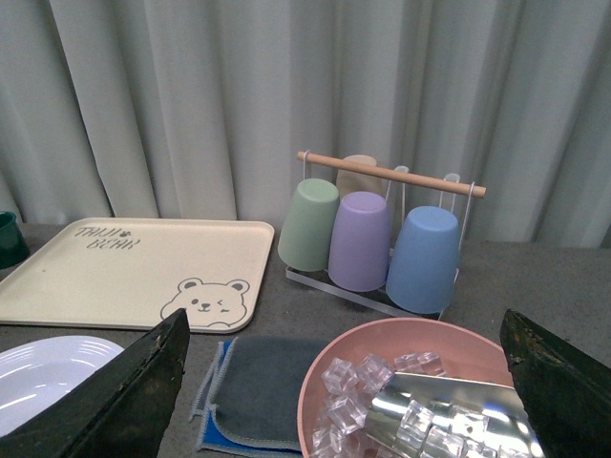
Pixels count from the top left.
Right or left: which direction should I push the pink bowl at x=470, y=357 to close its gap with the photo's centre line? -> Left.
If the plate at x=41, y=371 were dragged vertically to the bottom of the photo, would the bottom-left quarter contain it? -> Yes.
